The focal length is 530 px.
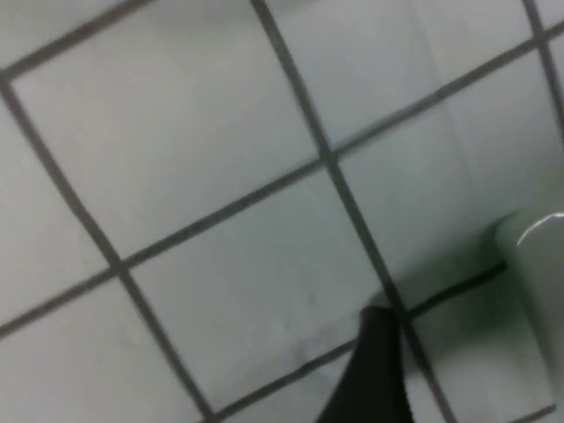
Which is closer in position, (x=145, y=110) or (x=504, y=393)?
(x=145, y=110)

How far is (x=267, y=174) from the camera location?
11.6 centimetres

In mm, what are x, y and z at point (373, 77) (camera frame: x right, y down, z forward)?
(20, -29, 114)

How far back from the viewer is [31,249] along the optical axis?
0.377ft

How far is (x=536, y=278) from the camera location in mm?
119

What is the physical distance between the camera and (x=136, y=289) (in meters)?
0.12

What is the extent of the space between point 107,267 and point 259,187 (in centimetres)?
3.7

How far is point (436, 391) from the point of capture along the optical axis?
5.23 inches

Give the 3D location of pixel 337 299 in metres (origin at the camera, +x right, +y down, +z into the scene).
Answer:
(0.013, 0.021, 0.124)

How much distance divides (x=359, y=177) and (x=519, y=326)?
0.189 ft

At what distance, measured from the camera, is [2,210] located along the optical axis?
0.370 ft

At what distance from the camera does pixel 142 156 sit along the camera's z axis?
113mm

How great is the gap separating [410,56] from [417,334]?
0.07m

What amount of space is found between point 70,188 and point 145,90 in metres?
0.03

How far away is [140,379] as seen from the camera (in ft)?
0.41

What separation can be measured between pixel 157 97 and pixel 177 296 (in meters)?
0.04

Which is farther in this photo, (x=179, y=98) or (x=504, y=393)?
(x=504, y=393)

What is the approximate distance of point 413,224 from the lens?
12.2 centimetres

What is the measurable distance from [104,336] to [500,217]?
9.5 centimetres

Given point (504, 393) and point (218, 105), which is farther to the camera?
point (504, 393)

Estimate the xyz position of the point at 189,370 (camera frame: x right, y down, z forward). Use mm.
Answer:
(-21, 37, 124)
